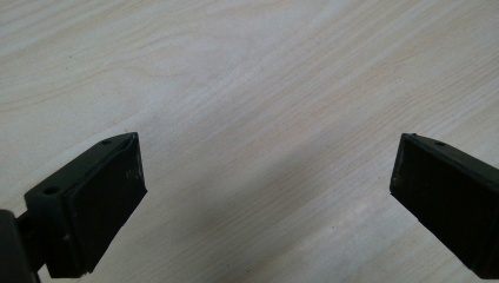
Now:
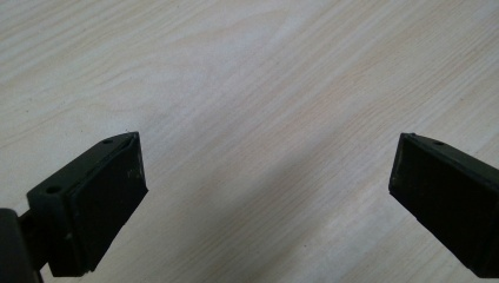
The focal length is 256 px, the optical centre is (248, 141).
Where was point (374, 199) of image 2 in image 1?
[384, 203]
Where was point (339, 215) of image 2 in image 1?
[347, 215]
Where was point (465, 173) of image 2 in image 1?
on the gripper
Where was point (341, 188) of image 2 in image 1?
[351, 188]
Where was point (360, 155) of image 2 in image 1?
[373, 156]
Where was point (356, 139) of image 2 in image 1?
[369, 140]
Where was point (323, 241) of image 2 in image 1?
[328, 240]
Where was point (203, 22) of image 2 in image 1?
out of view
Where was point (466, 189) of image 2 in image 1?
on the gripper
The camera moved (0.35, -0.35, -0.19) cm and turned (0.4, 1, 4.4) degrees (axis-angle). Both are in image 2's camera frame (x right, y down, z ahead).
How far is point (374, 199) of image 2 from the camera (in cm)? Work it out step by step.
Same point in image 1: (384, 203)
Lens distortion: small
With the camera's turn undone = (384, 203) rotated by (-0.4, -1, -4.4) degrees = (383, 194)
Disparity in x = 383 - 374 = 9 px, too small to triangulate
Depth by eye ≈ 13.6 cm
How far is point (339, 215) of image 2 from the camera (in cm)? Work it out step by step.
Same point in image 1: (347, 215)
Lens distortion: small
With the camera's turn undone = (347, 215) rotated by (-0.4, -1, -4.4) degrees = (347, 209)
Disparity in x = 347 - 339 = 8 px, too small to triangulate
Depth by eye ≈ 13.3 cm
